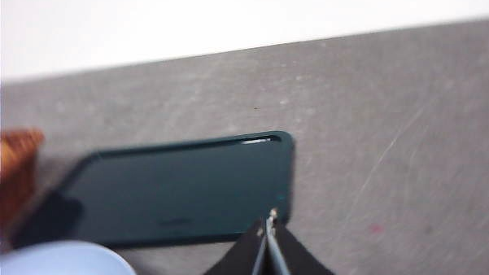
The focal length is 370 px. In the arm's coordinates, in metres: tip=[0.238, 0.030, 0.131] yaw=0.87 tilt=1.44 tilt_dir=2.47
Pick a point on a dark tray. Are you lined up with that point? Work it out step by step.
Dark tray: pixel (175, 191)
Where the gripper would land if it went straight down: below the image
Error right in the image: about -0.110 m
Error up in the image: about 0.204 m
Image right, in the arm's axes = (cos(yaw), sin(yaw)) = (cos(0.87), sin(0.87)) = (0.645, 0.764)
Image up, in the arm's axes = (-sin(yaw), cos(yaw)) = (-0.764, 0.645)
Move = error right * image right + error up * image up = -0.110 * (0.645, 0.764) + 0.204 * (-0.764, 0.645) = (-0.227, 0.048) m
New position = tip + move = (0.238, 0.030) + (-0.227, 0.048) = (0.011, 0.078) m
Length of the move = sqrt((-0.227)^2 + 0.048^2) = 0.232 m
Lined up (within 0.02 m)? 0.232 >= 0.02, so no
